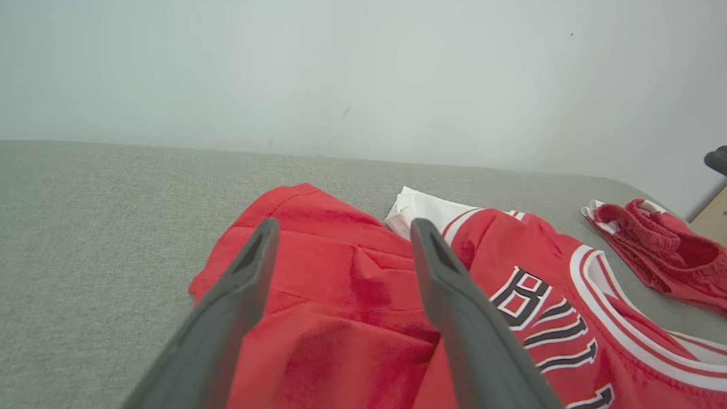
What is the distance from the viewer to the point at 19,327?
15.8cm

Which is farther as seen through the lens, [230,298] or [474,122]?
[474,122]

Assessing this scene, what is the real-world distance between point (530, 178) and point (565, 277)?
27.8 centimetres

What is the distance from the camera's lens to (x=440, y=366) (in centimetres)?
17.1

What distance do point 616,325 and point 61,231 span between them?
38.5cm

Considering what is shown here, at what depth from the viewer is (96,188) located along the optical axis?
0.839ft

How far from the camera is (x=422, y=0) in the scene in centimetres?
47.8

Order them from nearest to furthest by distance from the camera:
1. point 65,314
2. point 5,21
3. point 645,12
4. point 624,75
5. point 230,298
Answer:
point 230,298, point 65,314, point 5,21, point 645,12, point 624,75

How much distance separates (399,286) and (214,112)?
41.6 cm

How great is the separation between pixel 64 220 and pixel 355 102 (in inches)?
16.57

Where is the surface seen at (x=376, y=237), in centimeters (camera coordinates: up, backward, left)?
(-2.5, -25.2, -0.9)

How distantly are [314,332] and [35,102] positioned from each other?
20.72 inches

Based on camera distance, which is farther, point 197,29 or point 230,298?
point 197,29

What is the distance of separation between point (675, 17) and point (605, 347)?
759 mm

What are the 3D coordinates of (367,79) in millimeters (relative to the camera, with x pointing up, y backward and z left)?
(200, -524, -5)

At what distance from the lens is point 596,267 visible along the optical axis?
285mm

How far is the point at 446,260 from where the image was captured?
0.088m

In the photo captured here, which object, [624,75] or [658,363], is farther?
[624,75]

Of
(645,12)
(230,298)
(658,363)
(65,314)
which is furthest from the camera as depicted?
(645,12)

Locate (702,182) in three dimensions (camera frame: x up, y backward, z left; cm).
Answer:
(6.8, -101.9, -102.7)

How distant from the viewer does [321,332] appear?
0.160m

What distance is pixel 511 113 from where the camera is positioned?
2.125ft

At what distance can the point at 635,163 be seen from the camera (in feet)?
2.810
